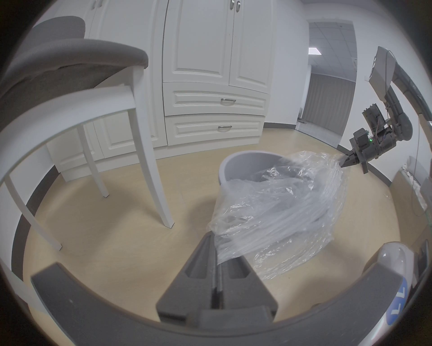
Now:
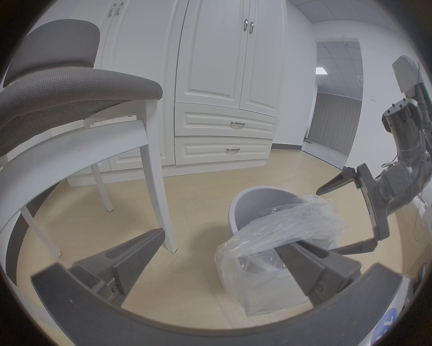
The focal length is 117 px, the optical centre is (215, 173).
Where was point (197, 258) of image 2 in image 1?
[194, 230]
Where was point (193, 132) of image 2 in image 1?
[183, 110]
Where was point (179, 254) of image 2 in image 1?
[176, 228]
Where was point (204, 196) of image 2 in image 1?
[198, 173]
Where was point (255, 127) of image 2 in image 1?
[246, 104]
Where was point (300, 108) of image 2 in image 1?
[293, 87]
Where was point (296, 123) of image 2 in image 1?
[290, 102]
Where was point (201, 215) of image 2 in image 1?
[195, 191]
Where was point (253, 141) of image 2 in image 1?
[245, 118]
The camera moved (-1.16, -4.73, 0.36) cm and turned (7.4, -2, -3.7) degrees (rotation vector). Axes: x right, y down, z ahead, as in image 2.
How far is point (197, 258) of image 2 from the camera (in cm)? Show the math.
In image 1: (194, 230)
Lens distortion: too large to triangulate
Estimated depth ≈ 32.0 cm
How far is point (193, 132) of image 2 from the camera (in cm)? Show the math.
In image 1: (183, 110)
Lens distortion: too large to triangulate
Estimated depth ≈ 64.7 cm
